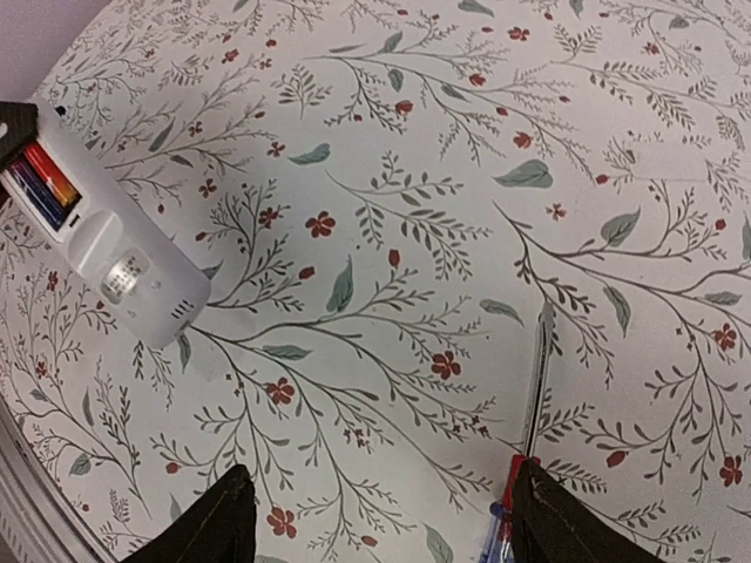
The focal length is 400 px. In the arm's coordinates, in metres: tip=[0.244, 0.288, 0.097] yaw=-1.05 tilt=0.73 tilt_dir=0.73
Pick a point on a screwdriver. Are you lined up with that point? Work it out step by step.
Screwdriver: pixel (543, 339)
Spot straight below the gripper: (419, 438)
Offset right in the image ≈ 0.064 m
Offset up in the image ≈ 0.045 m
Image right, in the arm's axes = (cos(yaw), sin(yaw)) = (cos(-1.05), sin(-1.05)) = (0.498, -0.867)
Image up, in the arm's axes = (-sin(yaw), cos(yaw)) = (0.867, 0.498)
Move = offset right · image right + offset up · image up = 0.064 · (0.498, -0.867) + 0.045 · (0.867, 0.498) = (0.071, -0.033) m
Goal = tip + move = (0.244, 0.288) + (0.071, -0.033) = (0.315, 0.255) m
Length of the move = √(0.071² + (-0.033)²) = 0.078 m
Lined up (within 0.02 m)? 0.078 ≥ 0.02, so no
